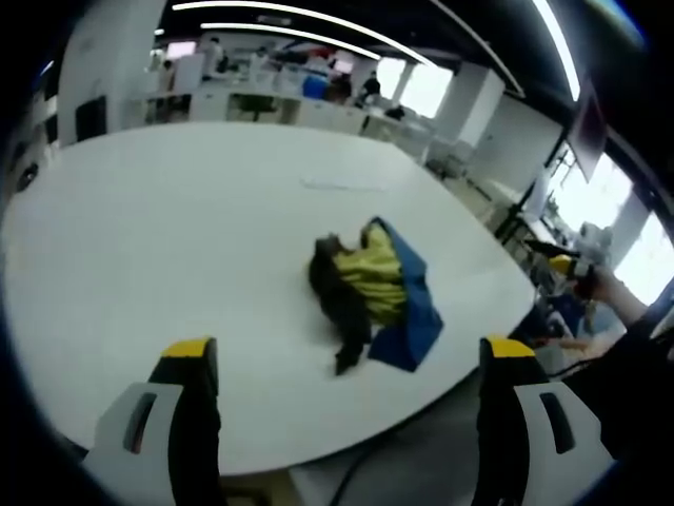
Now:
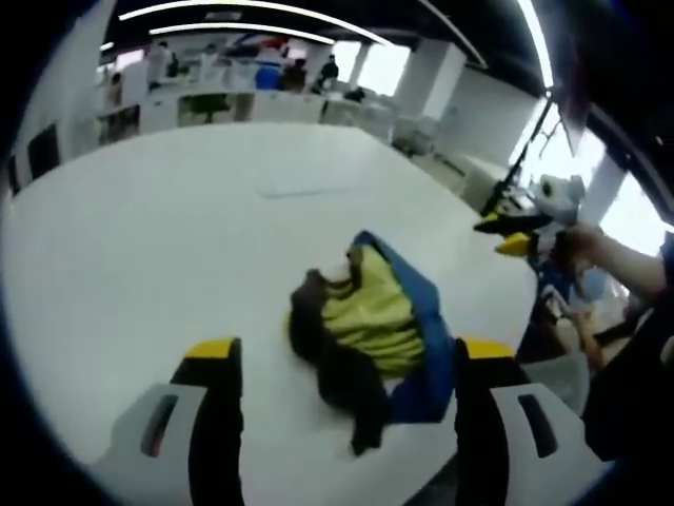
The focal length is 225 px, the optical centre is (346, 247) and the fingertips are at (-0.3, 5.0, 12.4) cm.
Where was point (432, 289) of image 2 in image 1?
[421, 263]
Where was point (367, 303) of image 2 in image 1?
[367, 257]
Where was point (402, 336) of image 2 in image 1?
[390, 287]
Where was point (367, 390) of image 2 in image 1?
[357, 316]
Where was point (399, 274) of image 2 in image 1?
[395, 244]
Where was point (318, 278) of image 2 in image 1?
[336, 243]
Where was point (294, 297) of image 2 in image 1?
[317, 242]
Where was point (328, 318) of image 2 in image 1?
[338, 264]
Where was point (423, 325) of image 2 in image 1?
[408, 284]
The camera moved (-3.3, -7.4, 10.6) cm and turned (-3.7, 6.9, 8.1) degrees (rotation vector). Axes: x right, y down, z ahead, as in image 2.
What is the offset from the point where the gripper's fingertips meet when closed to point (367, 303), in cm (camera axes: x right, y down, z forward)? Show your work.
Match in image 1: (367, 257)
Lens distortion: small
With the camera's turn undone = (367, 257) rotated by (3.7, -6.9, -8.1) degrees = (340, 241)
Disparity in y = 241 - 303 = -62 px
Pixels from centre = 241 - 247 = -6 px
Depth = (focal length * move down - pixels from centre * move ahead) / disparity = (225 * (-7.4) - (-6) * 10.6) / (-62) = (-1665 - (-63.6)) / (-62) = -1601.4 / (-62) = 25.8 cm
Right of the camera ~ 2.4 cm
Down from the camera ~ 6.6 cm
Offset = (right, down, depth) - fingertips = (2.4, 6.6, 25.8) - (-0.3, 5.0, 12.4) = (2.7, 1.6, 13.4) cm
Is that point where the fingertips would close? no
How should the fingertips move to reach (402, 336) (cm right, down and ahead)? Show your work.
Match in image 1: (390, 287)
Lens distortion: too large to triangulate
Depth ~ 24.9 cm
Right of the camera ~ 6.8 cm
Down from the camera ~ 10.8 cm
Offset = (right, down, depth) - fingertips = (6.8, 10.8, 24.9) - (-0.3, 5.0, 12.4) = (7.1, 5.8, 12.5) cm
Is that point where the fingertips would close? no
